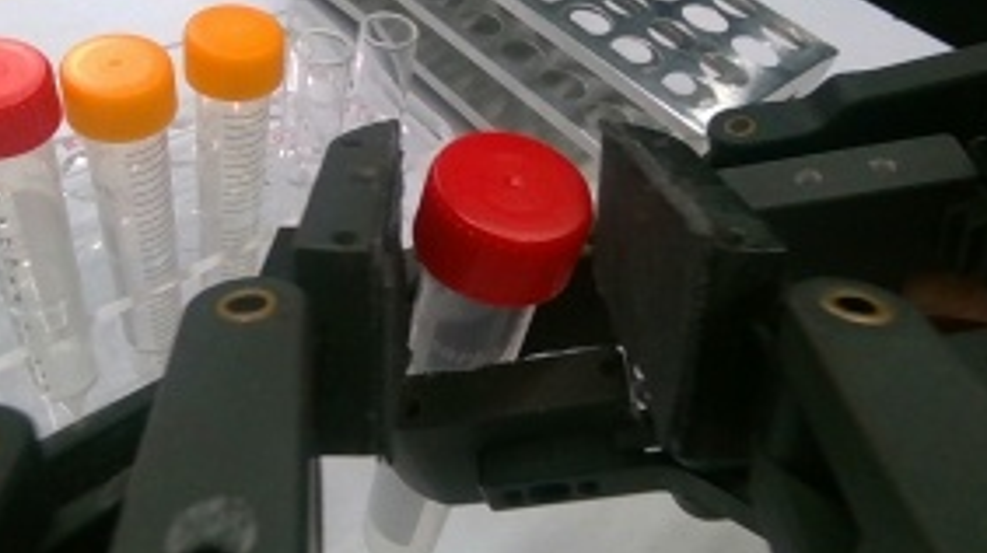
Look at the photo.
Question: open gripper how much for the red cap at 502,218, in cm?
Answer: About 2.2 centimetres across.

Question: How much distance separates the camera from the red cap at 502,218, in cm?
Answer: It's 9.7 centimetres away.

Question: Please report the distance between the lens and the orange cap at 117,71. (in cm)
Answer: Roughly 14.0 centimetres from the viewpoint.

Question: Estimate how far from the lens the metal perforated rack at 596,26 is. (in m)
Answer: Roughly 0.273 metres.

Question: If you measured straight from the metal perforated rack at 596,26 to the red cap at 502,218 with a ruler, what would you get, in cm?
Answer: Estimated: 19.3 centimetres.

